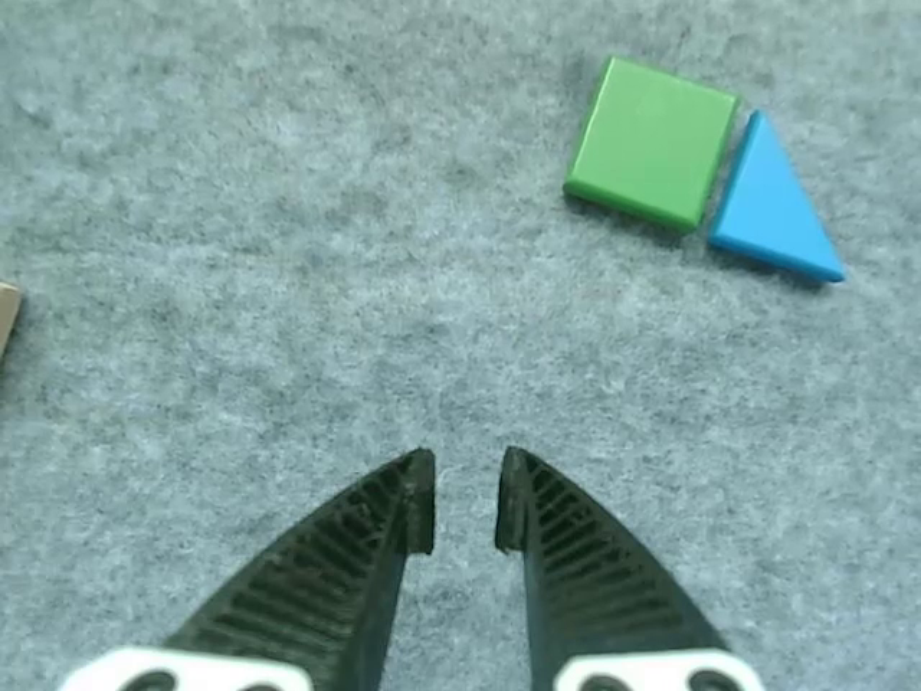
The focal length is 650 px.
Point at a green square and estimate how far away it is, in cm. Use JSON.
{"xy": [656, 125], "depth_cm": 16.5}
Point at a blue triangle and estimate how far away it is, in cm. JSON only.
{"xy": [769, 222], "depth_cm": 16.7}
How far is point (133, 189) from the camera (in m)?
0.17
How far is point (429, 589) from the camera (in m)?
0.17
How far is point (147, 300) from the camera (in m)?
0.17
